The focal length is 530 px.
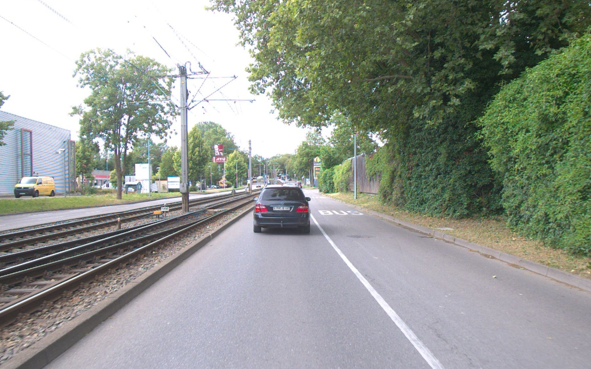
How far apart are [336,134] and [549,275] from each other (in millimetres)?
60950

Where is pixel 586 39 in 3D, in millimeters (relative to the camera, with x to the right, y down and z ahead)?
(5550, -2647, 10111)

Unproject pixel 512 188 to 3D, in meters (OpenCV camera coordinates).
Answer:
(5.39, 0.10, 13.14)

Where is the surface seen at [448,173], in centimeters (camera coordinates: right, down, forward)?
(559, -37, 1928)

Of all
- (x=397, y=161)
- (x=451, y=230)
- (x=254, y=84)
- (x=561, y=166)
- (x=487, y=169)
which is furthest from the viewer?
(x=397, y=161)

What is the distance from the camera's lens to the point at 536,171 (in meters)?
11.3

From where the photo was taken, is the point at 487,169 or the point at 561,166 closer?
the point at 561,166

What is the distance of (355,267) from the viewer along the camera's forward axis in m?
9.97

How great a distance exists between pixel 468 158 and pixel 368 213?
1001 cm

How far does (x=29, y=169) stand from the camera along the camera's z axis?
64.0 metres

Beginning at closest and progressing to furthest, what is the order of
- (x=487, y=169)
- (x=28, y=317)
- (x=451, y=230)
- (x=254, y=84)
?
1. (x=28, y=317)
2. (x=451, y=230)
3. (x=487, y=169)
4. (x=254, y=84)

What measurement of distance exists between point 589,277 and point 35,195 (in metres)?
49.2

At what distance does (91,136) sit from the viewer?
50.5 m

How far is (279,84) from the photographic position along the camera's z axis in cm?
2081

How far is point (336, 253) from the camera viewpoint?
12012 mm

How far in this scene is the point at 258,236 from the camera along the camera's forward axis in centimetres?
1583

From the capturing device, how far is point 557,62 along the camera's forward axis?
1061cm

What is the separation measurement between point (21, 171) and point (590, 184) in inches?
2574

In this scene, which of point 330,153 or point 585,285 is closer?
point 585,285

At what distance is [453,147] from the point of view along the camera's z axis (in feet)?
61.7

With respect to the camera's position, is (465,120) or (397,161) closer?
(465,120)

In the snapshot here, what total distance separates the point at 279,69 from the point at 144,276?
1458 cm

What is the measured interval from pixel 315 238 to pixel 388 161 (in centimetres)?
1668
